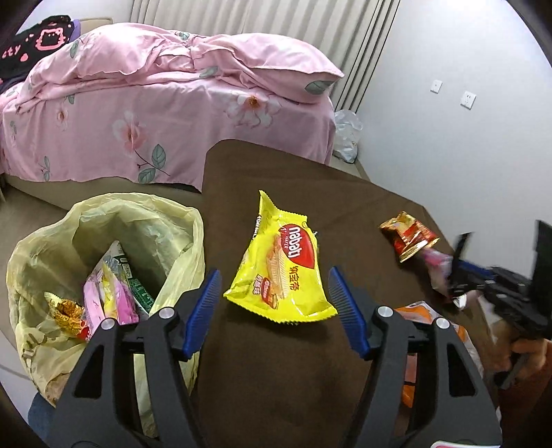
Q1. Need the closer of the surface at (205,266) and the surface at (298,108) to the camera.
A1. The surface at (205,266).

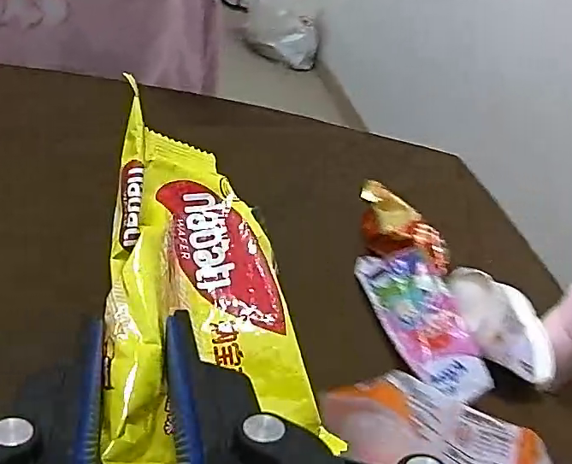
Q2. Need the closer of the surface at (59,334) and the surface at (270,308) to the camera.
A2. The surface at (270,308).

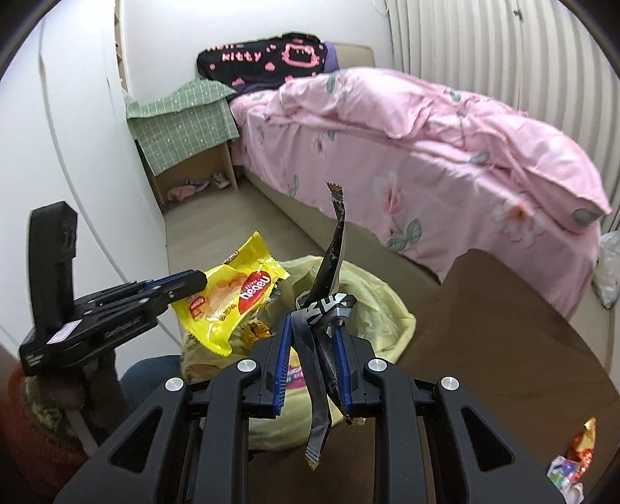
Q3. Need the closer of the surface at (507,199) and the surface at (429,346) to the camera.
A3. The surface at (429,346).

